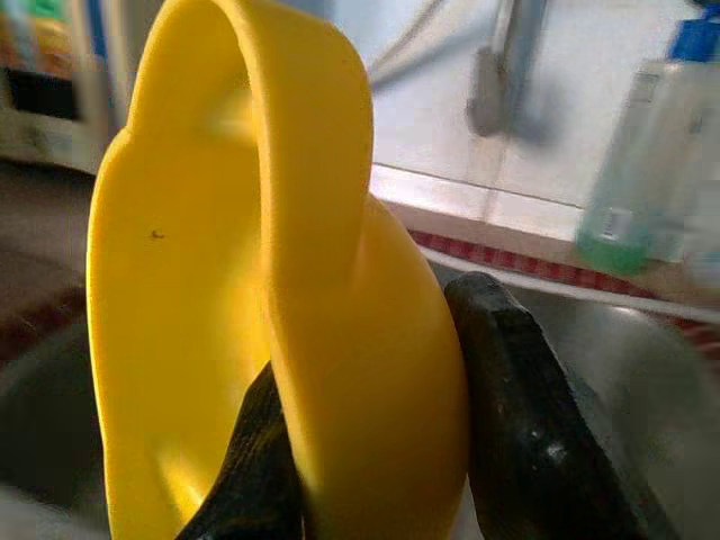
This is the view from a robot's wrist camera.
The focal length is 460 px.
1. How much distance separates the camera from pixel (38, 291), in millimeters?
approximately 263 millimeters
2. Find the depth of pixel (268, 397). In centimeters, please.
approximately 6.5 centimeters
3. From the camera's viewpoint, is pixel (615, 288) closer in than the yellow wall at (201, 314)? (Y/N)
N
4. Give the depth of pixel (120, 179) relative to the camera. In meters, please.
approximately 0.112 meters
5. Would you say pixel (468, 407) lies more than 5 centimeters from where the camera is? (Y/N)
Y
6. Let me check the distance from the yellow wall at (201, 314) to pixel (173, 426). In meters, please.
approximately 0.036 meters
